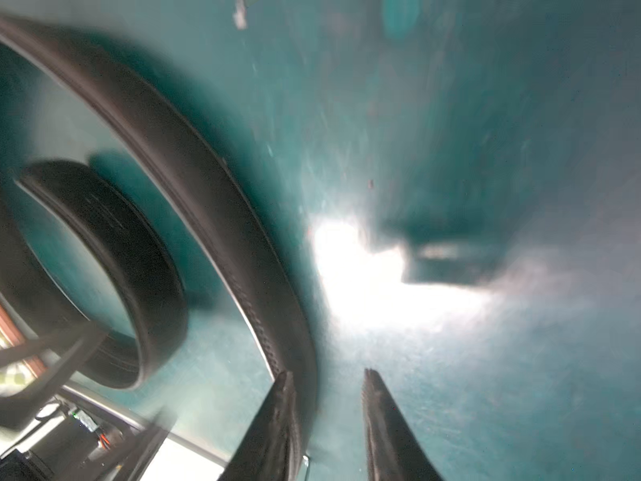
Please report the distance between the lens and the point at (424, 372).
Approximately 13.4 cm
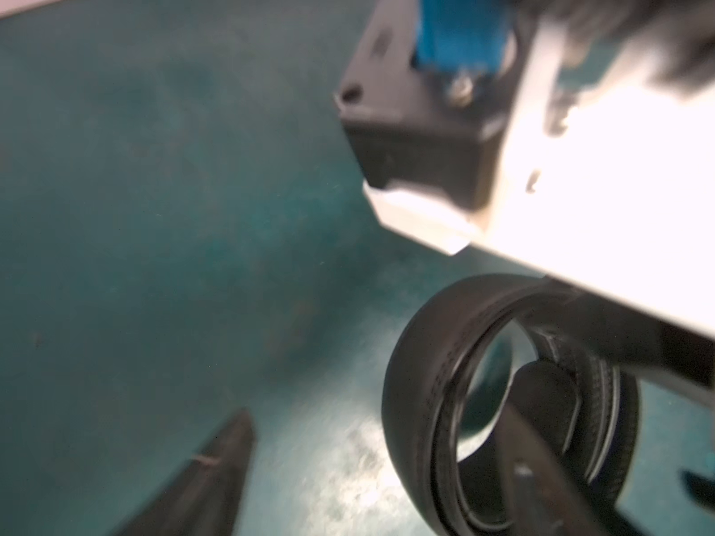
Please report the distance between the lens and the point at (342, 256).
Approximately 18.5 cm
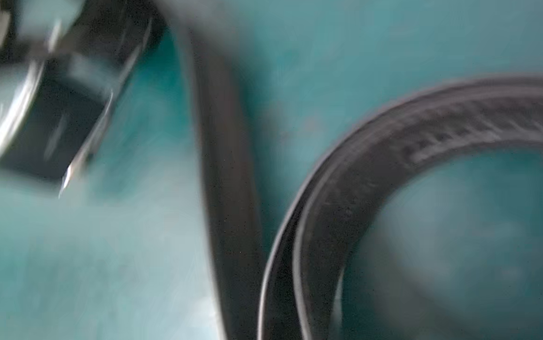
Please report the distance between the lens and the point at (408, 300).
Approximately 10.5 cm
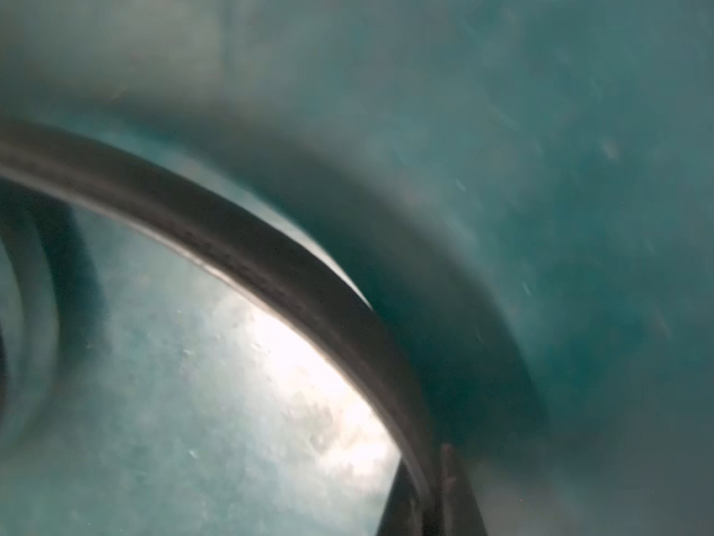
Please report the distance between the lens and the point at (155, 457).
Approximately 13.1 cm
